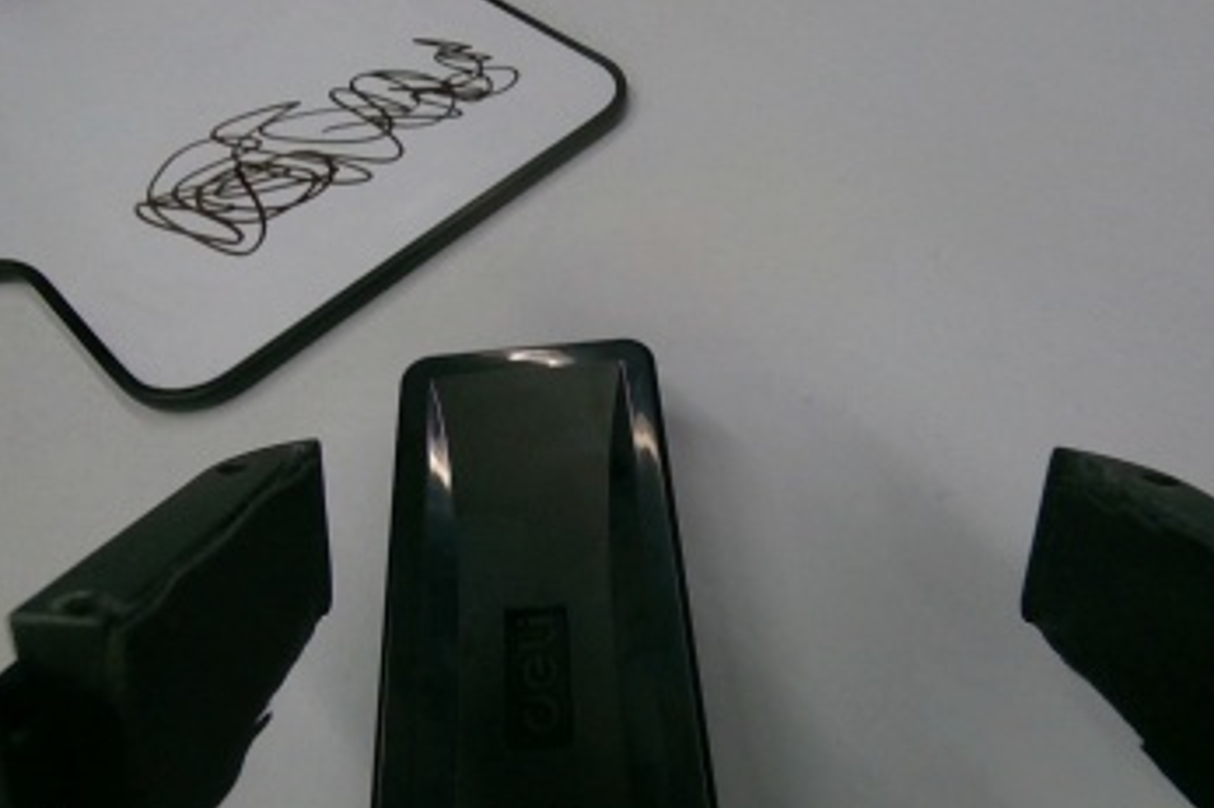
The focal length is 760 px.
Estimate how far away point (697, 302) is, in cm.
18.7
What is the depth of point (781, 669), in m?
0.140
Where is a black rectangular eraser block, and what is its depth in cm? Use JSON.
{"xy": [540, 722], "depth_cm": 11.5}
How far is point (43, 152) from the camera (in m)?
0.220
